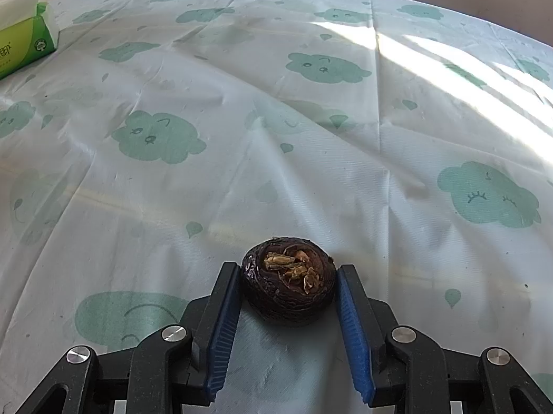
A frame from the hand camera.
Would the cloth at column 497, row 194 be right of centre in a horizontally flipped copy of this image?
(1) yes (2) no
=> 2
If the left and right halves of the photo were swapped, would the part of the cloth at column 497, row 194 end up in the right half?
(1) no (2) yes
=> 1
